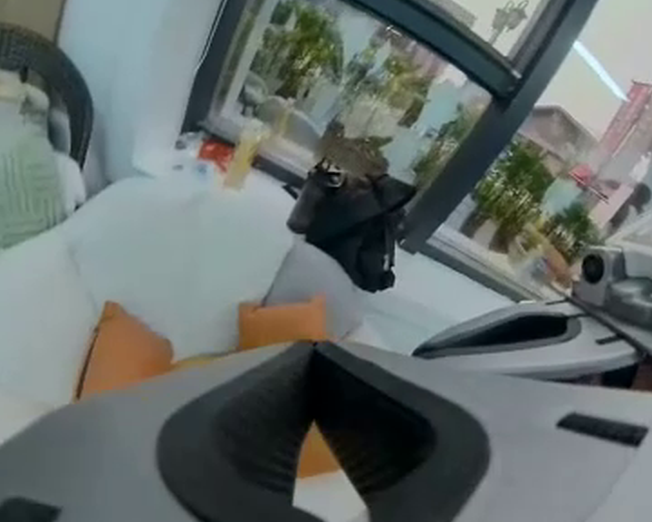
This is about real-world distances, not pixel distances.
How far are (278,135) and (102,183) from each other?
62.9 centimetres

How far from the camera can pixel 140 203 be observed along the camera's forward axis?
16.91 inches

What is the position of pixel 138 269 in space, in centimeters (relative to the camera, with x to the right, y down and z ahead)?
(-34.8, 2.6, 45.2)

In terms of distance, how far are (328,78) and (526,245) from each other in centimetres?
117.9

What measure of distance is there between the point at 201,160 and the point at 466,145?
2.811ft

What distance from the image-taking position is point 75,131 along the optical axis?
1.406ft

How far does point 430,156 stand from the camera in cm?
90.5

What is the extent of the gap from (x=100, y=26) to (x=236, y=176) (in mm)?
543

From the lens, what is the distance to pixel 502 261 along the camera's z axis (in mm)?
1259

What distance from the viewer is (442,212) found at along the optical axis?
896mm

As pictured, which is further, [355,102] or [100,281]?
[355,102]

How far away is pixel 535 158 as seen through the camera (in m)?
0.86

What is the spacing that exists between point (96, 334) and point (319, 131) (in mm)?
885

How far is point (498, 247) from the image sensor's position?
1.20 m

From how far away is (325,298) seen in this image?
639 millimetres

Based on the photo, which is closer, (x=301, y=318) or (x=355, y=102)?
(x=301, y=318)

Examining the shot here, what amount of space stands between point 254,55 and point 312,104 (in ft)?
0.88

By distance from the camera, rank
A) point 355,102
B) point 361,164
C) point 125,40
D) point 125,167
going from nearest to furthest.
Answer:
point 125,40 → point 125,167 → point 355,102 → point 361,164

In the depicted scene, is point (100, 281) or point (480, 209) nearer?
point (100, 281)

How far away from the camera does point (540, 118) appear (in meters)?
0.75

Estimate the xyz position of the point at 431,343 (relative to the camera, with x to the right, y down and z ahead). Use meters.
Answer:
(0.054, 0.044, 0.138)

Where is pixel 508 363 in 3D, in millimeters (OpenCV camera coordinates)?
(77, 46, 106)

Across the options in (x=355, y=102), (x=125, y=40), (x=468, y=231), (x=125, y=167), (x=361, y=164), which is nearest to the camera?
(x=125, y=40)
